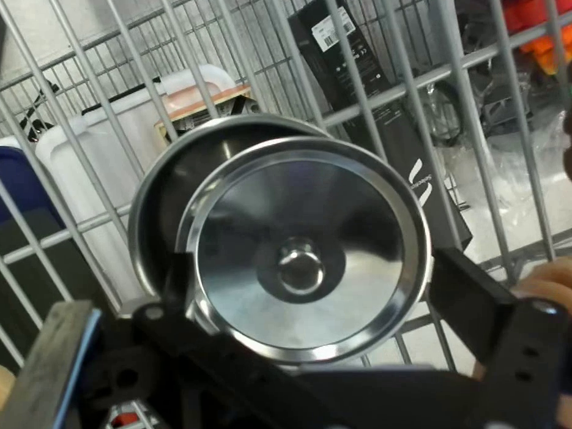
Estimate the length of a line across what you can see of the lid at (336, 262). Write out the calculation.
True size ≈ 8.8 cm
Opposite edges: (191, 197), (419, 299)
Size in the image = √((419 − 191)² + (299 − 197)²) = 250 px
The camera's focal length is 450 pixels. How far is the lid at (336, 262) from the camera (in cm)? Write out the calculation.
Depth = focal length × true size / size in the image = 450 × 8.8 / 250 = 15.8 cm
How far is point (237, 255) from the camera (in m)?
0.165
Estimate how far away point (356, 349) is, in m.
0.167
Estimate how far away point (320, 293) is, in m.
0.165
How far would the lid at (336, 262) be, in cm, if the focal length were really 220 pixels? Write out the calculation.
Depth = focal length × true size / size in the image = 220 × 8.8 / 250 = 7.7 cm
